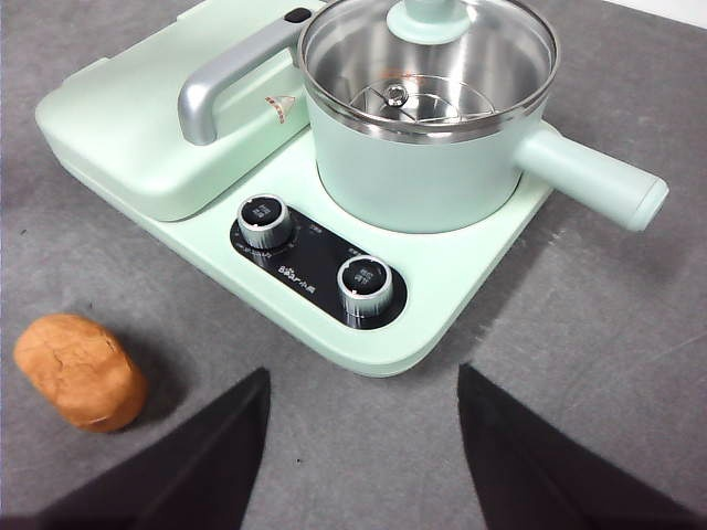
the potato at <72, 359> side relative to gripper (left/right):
left
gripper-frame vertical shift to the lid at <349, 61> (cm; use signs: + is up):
8
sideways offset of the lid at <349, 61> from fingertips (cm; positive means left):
1
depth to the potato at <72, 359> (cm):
30
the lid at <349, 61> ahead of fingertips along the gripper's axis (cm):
26
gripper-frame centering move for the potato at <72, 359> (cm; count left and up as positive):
(18, -9)
